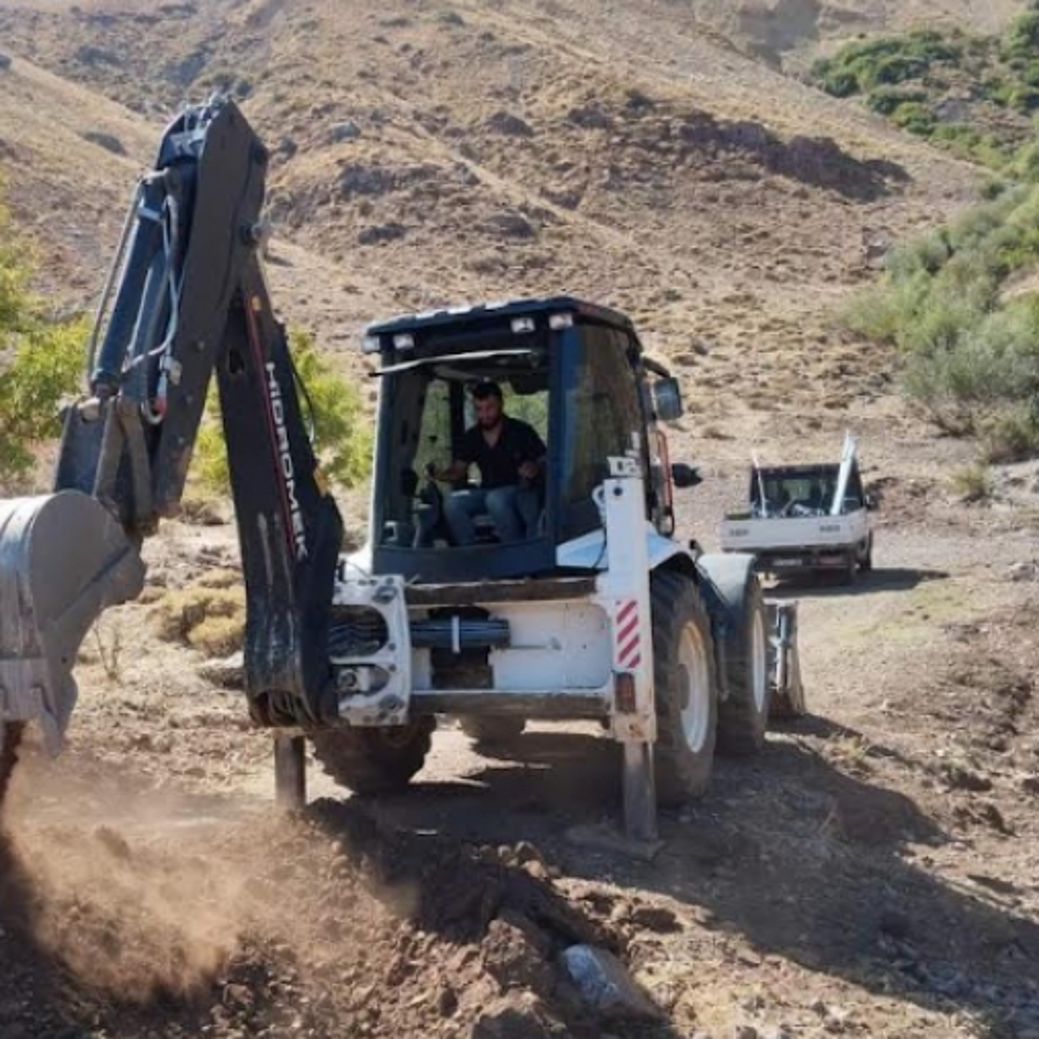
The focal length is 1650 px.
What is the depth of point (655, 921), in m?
7.535
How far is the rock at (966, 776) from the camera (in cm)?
1154.7
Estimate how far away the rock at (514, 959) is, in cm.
638.7
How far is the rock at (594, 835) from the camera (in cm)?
877.3
